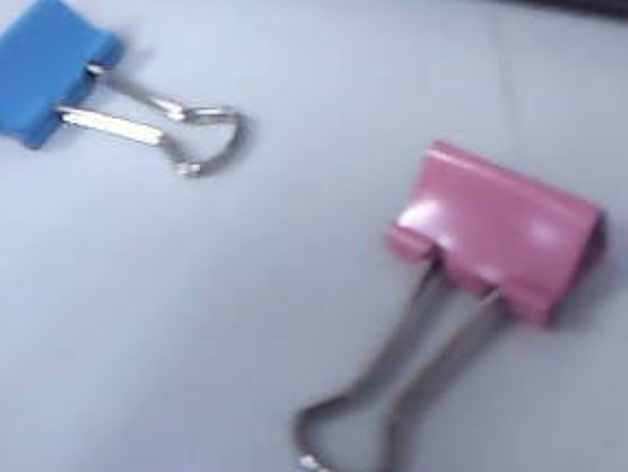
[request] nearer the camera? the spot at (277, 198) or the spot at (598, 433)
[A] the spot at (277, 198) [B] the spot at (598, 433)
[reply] [B] the spot at (598, 433)
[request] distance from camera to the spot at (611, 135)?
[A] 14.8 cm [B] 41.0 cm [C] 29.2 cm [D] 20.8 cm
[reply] [A] 14.8 cm
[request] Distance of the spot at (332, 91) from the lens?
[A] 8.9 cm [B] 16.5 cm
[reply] [B] 16.5 cm
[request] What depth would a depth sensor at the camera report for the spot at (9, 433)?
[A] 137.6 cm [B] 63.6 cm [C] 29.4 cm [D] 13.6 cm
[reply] [D] 13.6 cm
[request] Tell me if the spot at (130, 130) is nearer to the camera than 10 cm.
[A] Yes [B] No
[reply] [B] No
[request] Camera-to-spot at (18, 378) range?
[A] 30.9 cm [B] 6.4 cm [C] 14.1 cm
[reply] [C] 14.1 cm
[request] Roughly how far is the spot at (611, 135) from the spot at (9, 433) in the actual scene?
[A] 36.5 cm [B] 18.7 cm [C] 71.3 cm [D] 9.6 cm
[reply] [D] 9.6 cm
